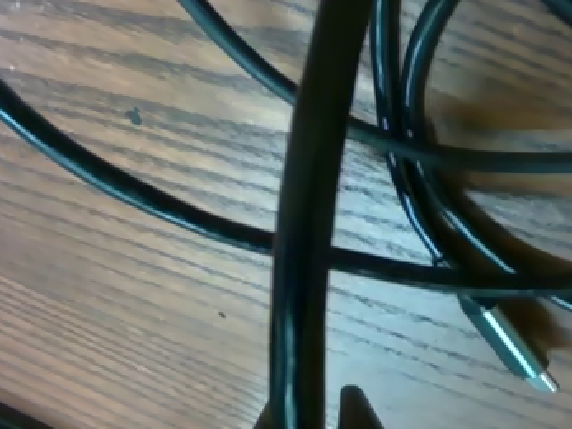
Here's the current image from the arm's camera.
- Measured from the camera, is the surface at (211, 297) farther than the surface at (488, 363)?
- Yep
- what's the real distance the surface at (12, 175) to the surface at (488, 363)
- Roughly 15.1cm
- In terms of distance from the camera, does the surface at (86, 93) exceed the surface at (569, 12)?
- Yep
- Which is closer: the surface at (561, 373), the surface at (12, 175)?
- The surface at (561, 373)
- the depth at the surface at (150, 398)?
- Roughly 20.7cm
